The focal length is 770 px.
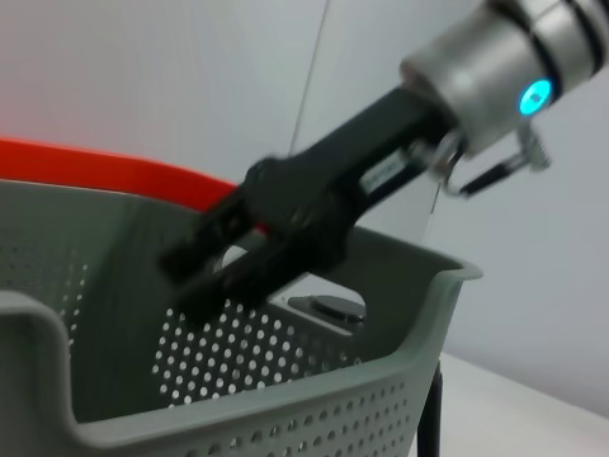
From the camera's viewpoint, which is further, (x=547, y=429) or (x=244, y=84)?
(x=547, y=429)

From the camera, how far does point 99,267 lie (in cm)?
49.9

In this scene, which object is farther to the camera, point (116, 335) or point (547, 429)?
point (547, 429)

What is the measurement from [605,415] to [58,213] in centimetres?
73.1

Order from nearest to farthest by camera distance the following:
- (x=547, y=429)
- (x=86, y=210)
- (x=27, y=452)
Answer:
(x=27, y=452)
(x=86, y=210)
(x=547, y=429)

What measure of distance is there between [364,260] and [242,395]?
0.699ft

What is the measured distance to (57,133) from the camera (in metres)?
0.47

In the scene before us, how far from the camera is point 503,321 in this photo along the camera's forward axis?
0.99m

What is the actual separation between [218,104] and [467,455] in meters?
0.36

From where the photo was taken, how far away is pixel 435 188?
1.02 meters

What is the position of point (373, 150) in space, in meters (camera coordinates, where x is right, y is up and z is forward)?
(0.032, 0.036, 0.361)

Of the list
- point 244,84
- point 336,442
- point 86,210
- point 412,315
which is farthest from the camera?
point 244,84

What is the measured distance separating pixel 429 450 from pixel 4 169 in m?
0.32

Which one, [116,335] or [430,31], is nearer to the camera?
[116,335]

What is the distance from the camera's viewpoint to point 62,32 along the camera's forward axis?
0.46 metres

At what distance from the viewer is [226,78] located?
0.59 metres

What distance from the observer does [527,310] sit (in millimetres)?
978

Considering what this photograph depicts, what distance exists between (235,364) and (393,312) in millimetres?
117

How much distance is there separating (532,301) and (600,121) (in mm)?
231

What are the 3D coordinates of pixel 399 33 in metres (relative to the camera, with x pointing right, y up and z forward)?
(0.096, 0.199, 0.794)

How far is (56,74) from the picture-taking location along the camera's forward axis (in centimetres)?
46.2

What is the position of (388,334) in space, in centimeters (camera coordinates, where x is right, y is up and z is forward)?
(4.6, -5.9, 42.9)

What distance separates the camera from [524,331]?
3.214ft
